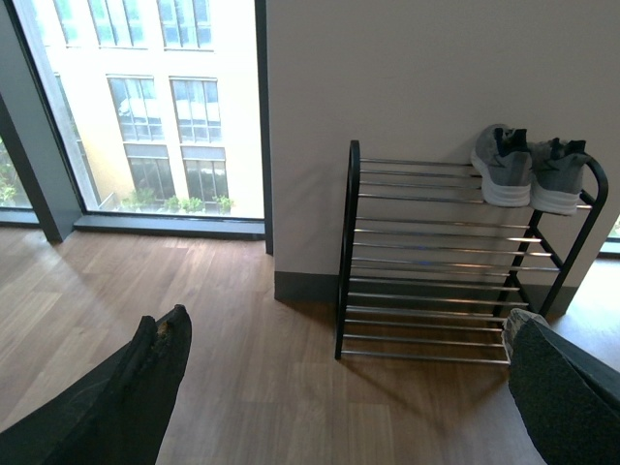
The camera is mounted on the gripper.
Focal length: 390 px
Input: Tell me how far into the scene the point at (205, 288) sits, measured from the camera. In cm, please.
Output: 122.8cm
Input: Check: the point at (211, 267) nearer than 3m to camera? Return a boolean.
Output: True
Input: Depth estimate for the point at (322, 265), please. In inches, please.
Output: 42.2in
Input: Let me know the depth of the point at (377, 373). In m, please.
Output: 0.941m
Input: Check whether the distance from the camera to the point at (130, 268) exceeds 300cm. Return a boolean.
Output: False
